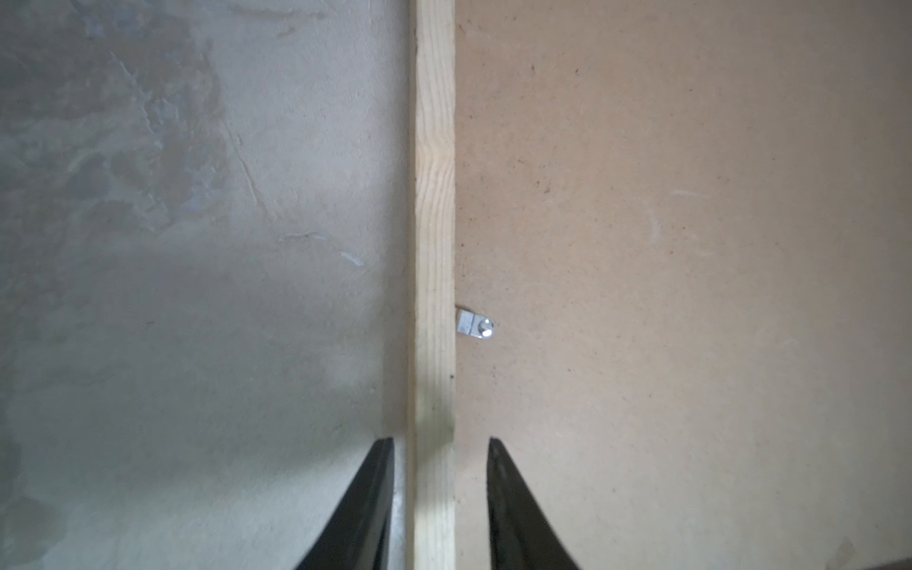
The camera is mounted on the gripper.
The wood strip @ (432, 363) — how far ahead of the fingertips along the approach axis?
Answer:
0.023 m
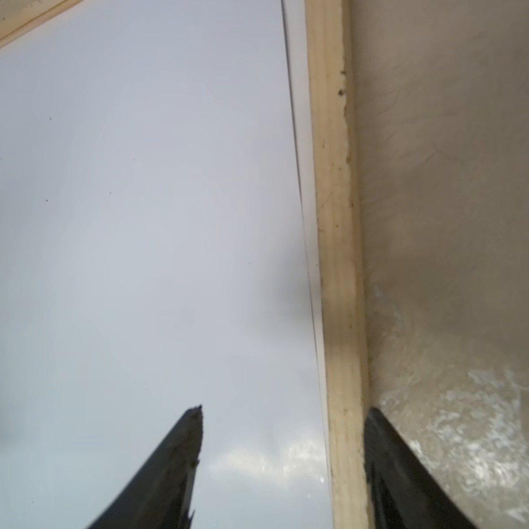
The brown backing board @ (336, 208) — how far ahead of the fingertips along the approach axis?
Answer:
0.063 m
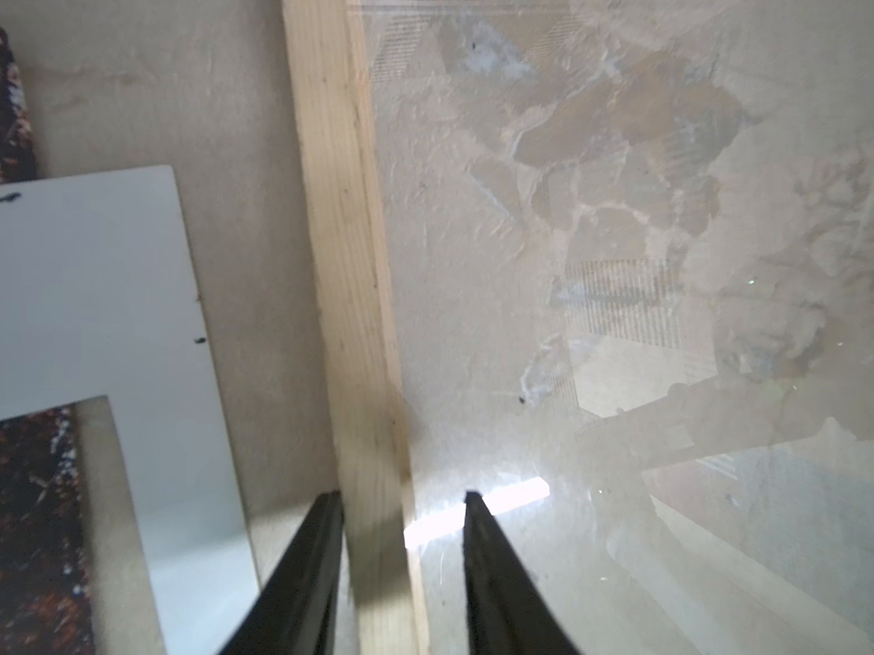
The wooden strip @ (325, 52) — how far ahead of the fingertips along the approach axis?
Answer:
0.048 m
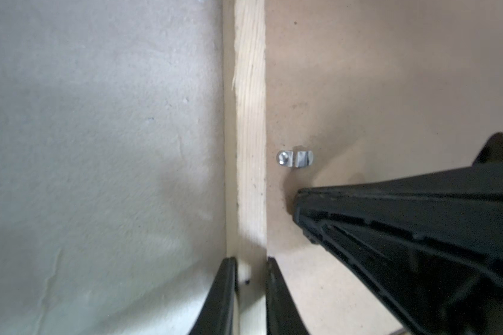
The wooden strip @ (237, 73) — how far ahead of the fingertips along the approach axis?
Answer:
0.040 m
